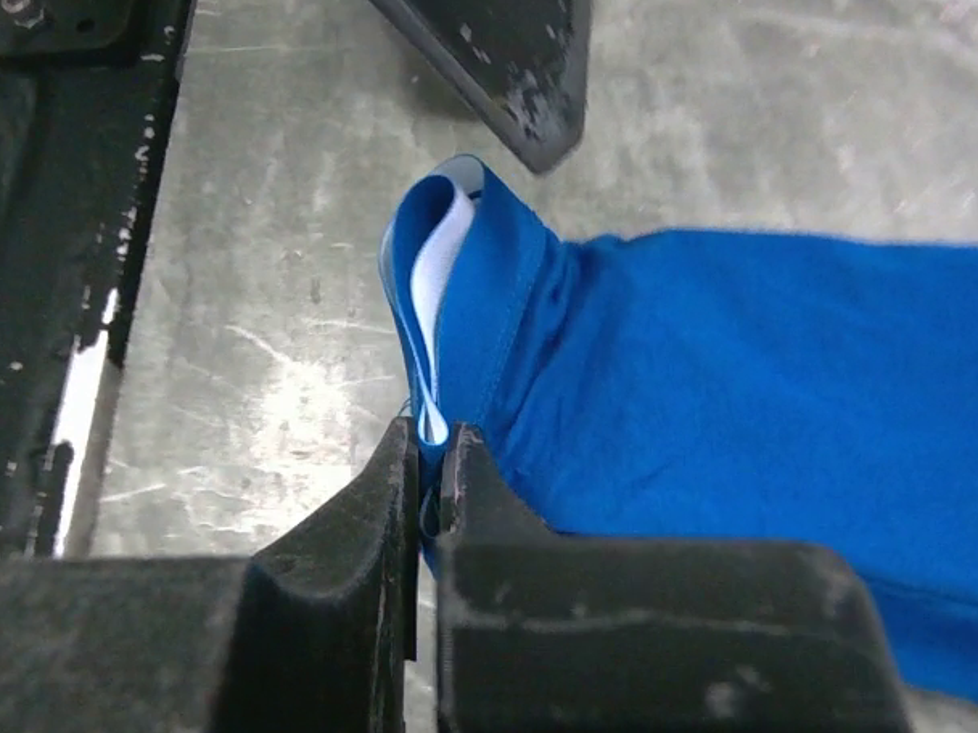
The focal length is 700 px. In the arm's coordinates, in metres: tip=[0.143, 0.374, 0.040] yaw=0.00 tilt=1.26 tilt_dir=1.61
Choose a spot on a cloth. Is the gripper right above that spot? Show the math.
Cloth: at (850, 396)
Spot straight below the gripper: (466, 474)
Offset right in the picture ≈ 0.093 m
Offset up in the picture ≈ 0.014 m
Picture right, in the arm's axes = (cos(yaw), sin(yaw)) = (cos(0.00), sin(0.00)) = (1.000, 0.000)
Picture up, in the arm's axes = (-sin(yaw), cos(yaw)) = (0.000, 1.000)
Move = offset right × picture right + offset up × picture up = 0.093 × (1.000, 0.000) + 0.014 × (0.000, 1.000) = (0.093, 0.014) m
New position = tip + move = (0.143, 0.374) + (0.093, 0.014) = (0.236, 0.388) m
Length of the move = √(0.093² + 0.014²) = 0.094 m
Lined up (within 0.02 m)? 0.094 ≥ 0.02, so no
